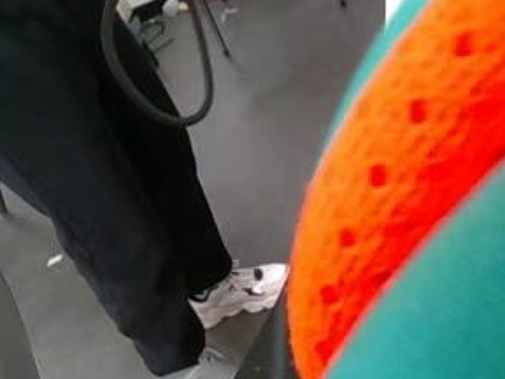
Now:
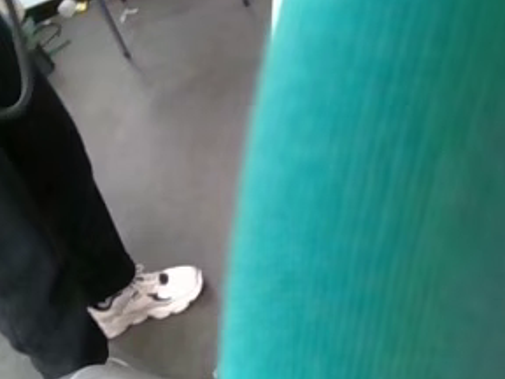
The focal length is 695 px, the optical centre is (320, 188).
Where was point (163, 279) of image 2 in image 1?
[258, 275]
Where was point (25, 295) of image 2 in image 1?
[132, 284]
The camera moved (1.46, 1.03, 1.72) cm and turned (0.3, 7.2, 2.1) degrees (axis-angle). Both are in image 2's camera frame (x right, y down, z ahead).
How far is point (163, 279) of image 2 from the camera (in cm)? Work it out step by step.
Match in image 1: (258, 275)
Lens distortion: small
Without the rotation = (258, 275) rotated by (-0.3, -7.2, -2.1) degrees = (172, 284)
Disparity in x = 172 - 163 = 9 px, too small to triangulate
Estimated depth ≈ 123.9 cm
